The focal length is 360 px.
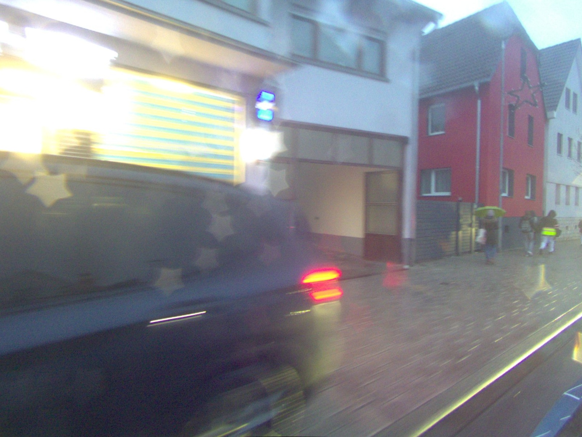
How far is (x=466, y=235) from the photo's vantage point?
1512 centimetres

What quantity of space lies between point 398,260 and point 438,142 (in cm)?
795

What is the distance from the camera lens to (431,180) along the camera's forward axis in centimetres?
1694

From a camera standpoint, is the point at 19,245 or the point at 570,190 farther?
the point at 570,190

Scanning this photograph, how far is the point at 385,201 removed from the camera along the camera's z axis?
34.7ft

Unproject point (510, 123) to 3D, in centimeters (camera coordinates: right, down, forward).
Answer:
(985, -409, 1632)

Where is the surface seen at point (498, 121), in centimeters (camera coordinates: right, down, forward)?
(845, -378, 1475)

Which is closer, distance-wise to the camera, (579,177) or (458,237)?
(458,237)

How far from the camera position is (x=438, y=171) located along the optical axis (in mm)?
16869

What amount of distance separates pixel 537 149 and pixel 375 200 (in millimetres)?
12556

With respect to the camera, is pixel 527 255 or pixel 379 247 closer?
pixel 379 247

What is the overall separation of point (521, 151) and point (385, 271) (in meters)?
11.9

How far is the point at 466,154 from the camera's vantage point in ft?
48.9

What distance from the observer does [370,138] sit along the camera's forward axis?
9.58 metres

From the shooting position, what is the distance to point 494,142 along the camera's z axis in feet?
47.4

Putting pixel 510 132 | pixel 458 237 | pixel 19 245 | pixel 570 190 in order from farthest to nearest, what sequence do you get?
1. pixel 570 190
2. pixel 510 132
3. pixel 458 237
4. pixel 19 245

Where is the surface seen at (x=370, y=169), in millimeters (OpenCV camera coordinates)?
(2515, -1495, 11481)

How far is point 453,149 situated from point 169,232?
15.9m

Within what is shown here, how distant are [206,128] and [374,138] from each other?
16.8ft

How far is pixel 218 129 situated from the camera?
642cm

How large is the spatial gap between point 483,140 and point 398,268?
8077mm

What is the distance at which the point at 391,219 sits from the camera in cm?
1054

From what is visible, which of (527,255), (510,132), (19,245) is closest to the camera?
(19,245)
